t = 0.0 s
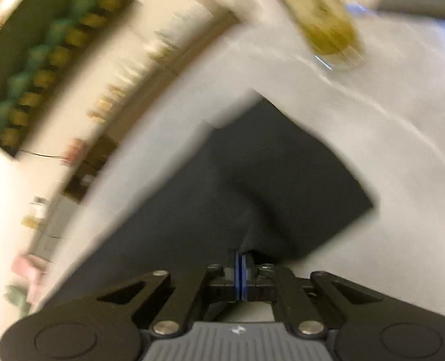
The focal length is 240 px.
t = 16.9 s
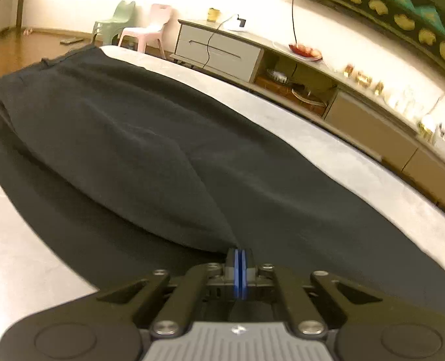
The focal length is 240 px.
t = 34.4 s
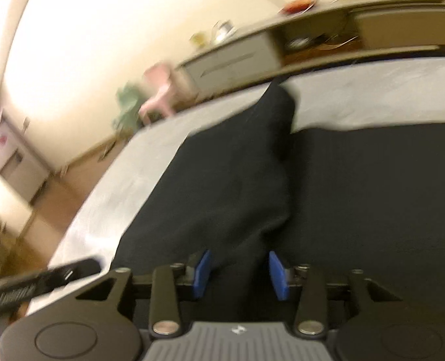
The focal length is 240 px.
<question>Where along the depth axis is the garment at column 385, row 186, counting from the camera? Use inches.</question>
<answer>6.5 inches</answer>
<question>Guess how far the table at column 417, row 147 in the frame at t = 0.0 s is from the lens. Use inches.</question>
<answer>5.5 inches</answer>
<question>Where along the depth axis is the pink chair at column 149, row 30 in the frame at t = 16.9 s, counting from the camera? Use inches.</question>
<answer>71.3 inches</answer>
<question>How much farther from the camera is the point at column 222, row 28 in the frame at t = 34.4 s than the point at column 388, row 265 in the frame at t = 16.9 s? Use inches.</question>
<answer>46.6 inches</answer>
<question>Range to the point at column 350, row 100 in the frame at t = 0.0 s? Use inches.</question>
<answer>8.3 inches</answer>
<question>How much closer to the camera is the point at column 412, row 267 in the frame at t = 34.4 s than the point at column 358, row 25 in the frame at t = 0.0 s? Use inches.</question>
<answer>6.9 inches</answer>
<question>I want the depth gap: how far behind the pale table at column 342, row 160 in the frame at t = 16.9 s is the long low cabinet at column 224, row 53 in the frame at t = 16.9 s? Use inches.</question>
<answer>40.5 inches</answer>
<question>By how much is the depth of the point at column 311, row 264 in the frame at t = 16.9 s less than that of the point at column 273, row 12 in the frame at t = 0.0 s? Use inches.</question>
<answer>49.2 inches</answer>
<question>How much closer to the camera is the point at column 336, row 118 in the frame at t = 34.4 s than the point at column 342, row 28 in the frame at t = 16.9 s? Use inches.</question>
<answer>39.2 inches</answer>
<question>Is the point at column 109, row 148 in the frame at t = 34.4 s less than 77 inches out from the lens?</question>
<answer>no</answer>
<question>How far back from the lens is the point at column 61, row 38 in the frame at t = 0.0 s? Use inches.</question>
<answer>47.1 inches</answer>
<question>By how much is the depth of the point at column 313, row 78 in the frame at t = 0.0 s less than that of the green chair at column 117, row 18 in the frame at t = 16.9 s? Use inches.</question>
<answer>66.1 inches</answer>
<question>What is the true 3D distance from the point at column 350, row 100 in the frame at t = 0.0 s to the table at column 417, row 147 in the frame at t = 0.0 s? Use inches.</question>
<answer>3.6 inches</answer>
